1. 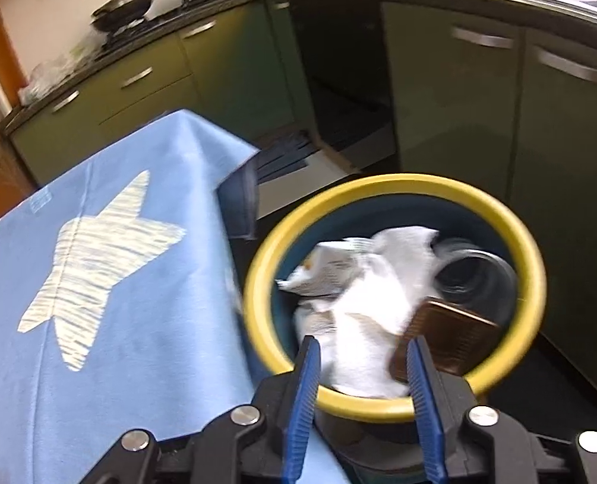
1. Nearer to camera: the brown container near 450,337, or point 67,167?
The brown container near 450,337.
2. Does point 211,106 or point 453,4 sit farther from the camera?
Point 211,106.
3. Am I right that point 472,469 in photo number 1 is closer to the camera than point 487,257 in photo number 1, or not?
Yes.
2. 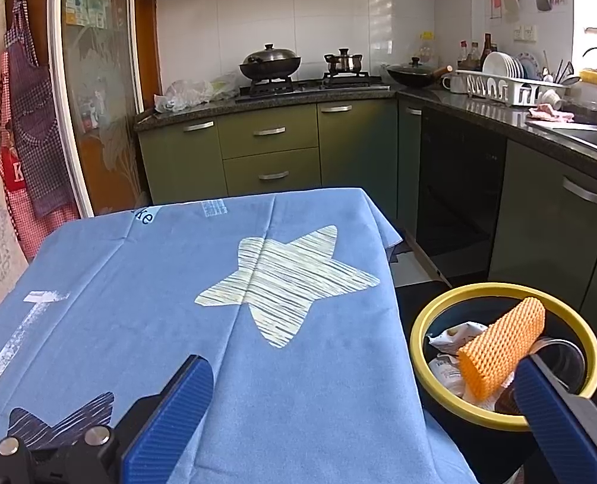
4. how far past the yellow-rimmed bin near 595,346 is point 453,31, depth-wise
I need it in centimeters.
Approximately 138.5 cm.
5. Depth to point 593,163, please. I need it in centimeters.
Approximately 54.7 cm.
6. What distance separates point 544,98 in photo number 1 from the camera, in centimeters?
Approximately 43.4 cm.
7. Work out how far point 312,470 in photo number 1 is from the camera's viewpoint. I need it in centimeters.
Approximately 18.7 cm.
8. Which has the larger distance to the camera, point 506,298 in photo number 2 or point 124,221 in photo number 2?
Point 124,221 in photo number 2.
